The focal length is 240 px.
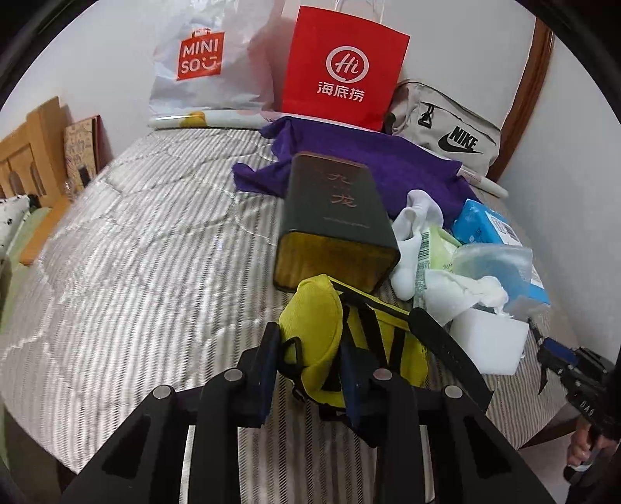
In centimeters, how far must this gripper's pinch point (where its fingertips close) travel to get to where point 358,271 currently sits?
5.7

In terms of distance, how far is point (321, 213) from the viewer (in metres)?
0.149

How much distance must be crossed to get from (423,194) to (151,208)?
288 millimetres

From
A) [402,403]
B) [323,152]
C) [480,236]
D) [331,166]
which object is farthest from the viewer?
[323,152]

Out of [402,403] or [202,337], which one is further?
[202,337]

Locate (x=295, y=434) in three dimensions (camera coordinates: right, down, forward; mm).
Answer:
(-7, 100, 120)

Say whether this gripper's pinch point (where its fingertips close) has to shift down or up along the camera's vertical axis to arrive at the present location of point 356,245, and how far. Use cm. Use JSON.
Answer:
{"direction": "up", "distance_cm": 4.9}

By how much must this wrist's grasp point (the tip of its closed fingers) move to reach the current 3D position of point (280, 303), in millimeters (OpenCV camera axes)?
(-19, -10, 45)

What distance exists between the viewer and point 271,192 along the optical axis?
25.2 cm

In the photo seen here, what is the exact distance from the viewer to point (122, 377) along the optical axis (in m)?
0.112

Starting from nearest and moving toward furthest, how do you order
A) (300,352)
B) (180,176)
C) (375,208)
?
1. (300,352)
2. (375,208)
3. (180,176)

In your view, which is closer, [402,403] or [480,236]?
[402,403]

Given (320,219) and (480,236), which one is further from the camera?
(480,236)

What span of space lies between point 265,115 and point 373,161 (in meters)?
0.207

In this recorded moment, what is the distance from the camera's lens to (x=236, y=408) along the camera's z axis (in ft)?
0.211

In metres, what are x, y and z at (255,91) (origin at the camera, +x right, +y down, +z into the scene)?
(-0.095, -0.332, 0.347)

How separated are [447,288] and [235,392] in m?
0.162

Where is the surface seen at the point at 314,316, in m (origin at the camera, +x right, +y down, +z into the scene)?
(0.003, 0.021, 0.104)

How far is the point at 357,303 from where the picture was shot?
126mm

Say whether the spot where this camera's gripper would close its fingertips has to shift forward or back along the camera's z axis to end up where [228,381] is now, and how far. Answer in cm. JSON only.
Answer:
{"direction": "back", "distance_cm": 6.0}

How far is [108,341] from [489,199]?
736 millimetres

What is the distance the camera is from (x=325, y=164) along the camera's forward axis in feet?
0.642

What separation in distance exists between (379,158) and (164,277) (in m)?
0.381

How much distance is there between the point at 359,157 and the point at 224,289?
1.049 feet

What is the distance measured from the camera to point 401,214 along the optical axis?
0.561ft

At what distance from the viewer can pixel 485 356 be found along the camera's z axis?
14.0 cm

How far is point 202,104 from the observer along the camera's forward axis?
1.073 feet
